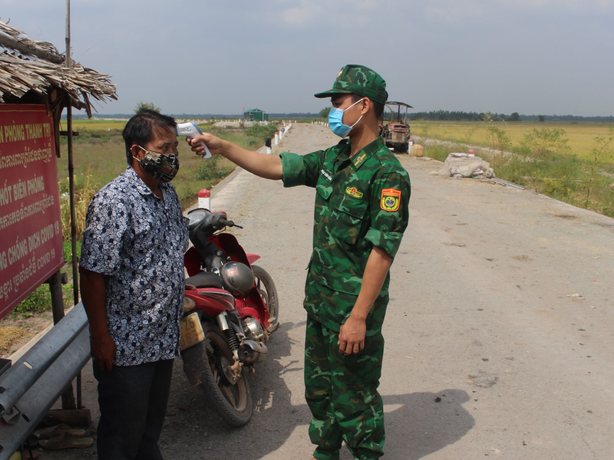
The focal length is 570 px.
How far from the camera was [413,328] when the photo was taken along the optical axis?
5005 mm

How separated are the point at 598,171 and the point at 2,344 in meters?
18.6

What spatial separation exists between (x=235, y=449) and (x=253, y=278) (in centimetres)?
116

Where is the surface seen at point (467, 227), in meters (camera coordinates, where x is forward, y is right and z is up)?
(9.41, 2.64, 0.04)

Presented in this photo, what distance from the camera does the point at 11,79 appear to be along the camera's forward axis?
232 centimetres

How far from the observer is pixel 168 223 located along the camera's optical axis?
2543 mm

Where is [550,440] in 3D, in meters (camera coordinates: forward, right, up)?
(3.30, 1.41, -1.22)

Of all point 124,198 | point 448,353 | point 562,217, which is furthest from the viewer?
point 562,217

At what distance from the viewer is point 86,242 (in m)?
2.25

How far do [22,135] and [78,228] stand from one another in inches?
228

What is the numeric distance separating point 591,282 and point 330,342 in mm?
4743

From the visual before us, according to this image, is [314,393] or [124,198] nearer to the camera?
[124,198]

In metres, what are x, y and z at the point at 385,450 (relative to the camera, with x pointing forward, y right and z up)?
(3.24, 0.44, -1.25)

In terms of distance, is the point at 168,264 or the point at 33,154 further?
the point at 33,154

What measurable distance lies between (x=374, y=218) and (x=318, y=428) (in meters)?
1.14

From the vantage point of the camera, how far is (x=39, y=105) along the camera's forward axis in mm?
3041

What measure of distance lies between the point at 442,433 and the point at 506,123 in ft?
57.6

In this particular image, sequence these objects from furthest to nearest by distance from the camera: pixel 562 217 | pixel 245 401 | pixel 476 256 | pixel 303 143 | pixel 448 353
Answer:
pixel 303 143, pixel 562 217, pixel 476 256, pixel 448 353, pixel 245 401

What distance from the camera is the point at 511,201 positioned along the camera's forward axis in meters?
12.2

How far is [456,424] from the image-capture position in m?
3.49

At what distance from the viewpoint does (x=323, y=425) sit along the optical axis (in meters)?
2.90

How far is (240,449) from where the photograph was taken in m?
3.21

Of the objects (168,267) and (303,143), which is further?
(303,143)
